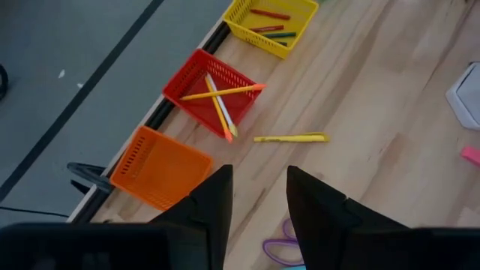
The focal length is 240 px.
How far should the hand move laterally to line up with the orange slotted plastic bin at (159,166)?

Probably 16.8 cm to the left.

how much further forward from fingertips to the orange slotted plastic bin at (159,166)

Close to 31.9 cm.

